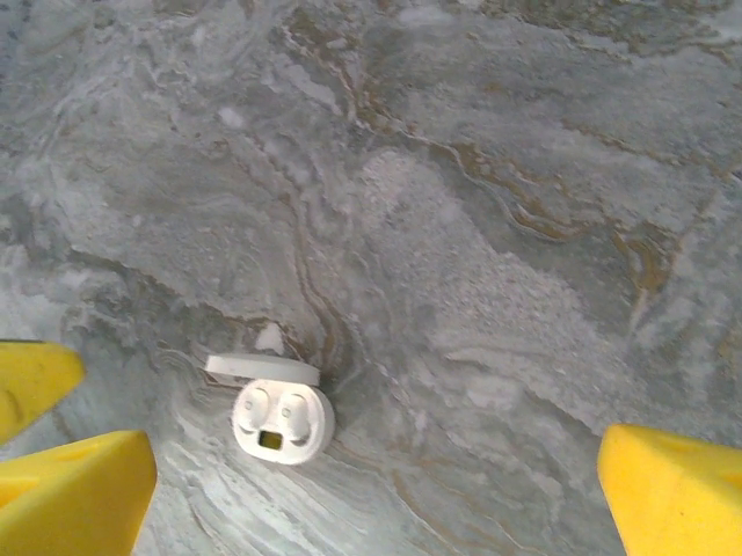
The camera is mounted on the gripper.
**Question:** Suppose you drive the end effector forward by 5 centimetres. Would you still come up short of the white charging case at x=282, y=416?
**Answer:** yes

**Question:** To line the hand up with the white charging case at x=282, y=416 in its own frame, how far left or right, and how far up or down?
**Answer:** left 4.6 centimetres, down 8.9 centimetres

